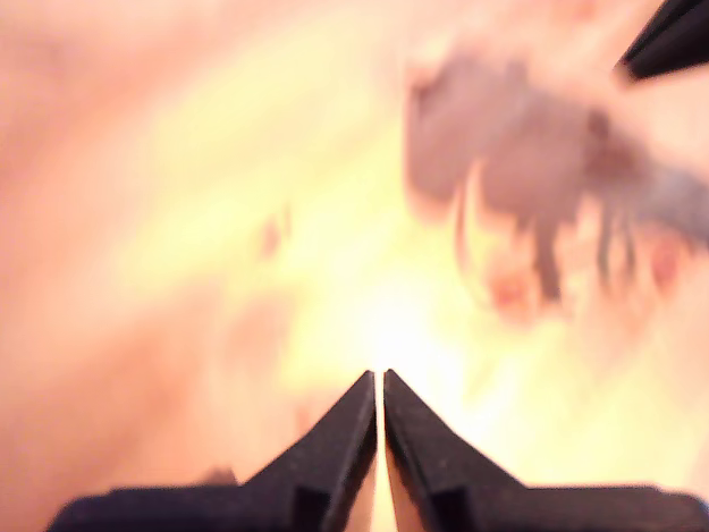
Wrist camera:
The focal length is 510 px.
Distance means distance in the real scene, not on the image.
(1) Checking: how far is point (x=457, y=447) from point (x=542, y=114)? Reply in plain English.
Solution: I get 0.309 m.
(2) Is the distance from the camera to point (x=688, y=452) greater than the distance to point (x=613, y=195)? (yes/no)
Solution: no
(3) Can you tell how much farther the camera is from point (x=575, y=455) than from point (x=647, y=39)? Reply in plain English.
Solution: 0.035 m behind.
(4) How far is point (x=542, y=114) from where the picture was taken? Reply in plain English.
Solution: I'd say 0.346 m.
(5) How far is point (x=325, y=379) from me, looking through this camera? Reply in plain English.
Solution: Point (x=325, y=379) sits about 0.255 m away.
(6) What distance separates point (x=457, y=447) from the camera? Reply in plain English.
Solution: 0.089 m, roughly.
